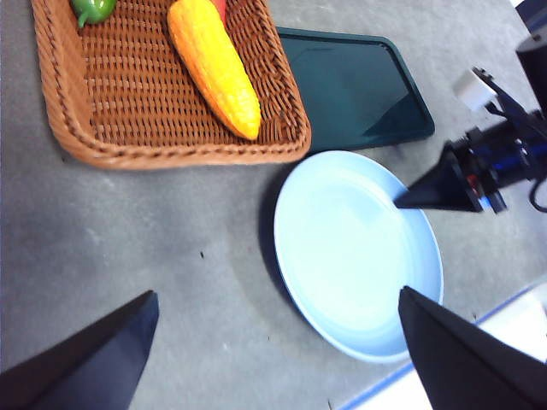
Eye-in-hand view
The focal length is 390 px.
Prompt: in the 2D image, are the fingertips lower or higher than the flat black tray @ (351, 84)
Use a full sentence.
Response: The fingertips are lower in the 2D image.

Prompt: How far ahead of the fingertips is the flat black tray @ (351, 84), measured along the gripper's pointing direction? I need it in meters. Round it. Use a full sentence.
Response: Along the gripper's pointing direction, the flat black tray @ (351, 84) lies ahead of the fingertips by 0.41 meters.

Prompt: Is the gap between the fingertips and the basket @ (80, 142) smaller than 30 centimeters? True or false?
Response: True.

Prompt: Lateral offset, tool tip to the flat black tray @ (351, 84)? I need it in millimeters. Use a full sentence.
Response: The horizontal offset in the image from the tool tip to the flat black tray @ (351, 84) is 90 millimeters right.

